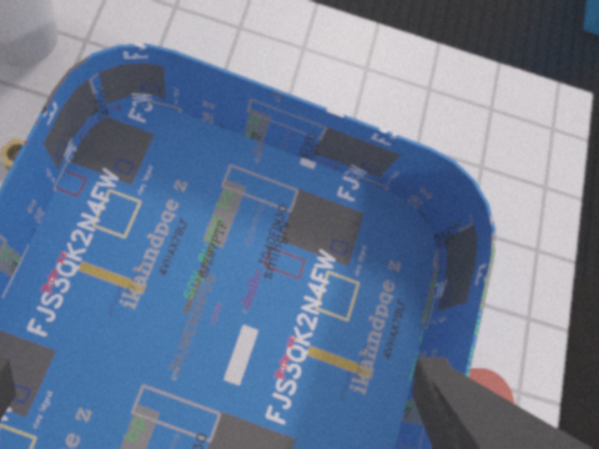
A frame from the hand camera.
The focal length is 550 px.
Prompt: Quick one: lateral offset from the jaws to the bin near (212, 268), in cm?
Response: 2 left

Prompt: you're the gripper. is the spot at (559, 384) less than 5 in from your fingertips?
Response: Nope

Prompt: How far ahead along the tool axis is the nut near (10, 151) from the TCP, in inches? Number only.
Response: 10

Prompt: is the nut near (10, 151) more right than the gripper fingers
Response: Nope

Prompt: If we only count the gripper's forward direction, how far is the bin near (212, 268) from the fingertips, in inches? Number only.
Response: 9

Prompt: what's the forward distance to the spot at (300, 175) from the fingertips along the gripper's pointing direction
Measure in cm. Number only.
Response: 27

